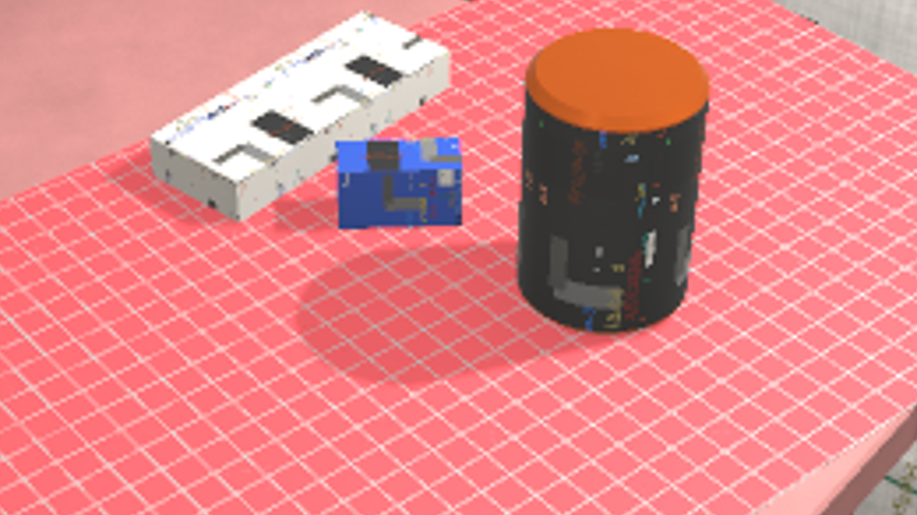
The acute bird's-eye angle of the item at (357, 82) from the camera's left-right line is 50 degrees.
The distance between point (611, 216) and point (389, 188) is 12.6 cm.
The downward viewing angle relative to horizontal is 38 degrees.
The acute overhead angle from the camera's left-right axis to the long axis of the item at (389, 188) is 4 degrees.
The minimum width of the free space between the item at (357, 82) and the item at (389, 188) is 2.0 cm.
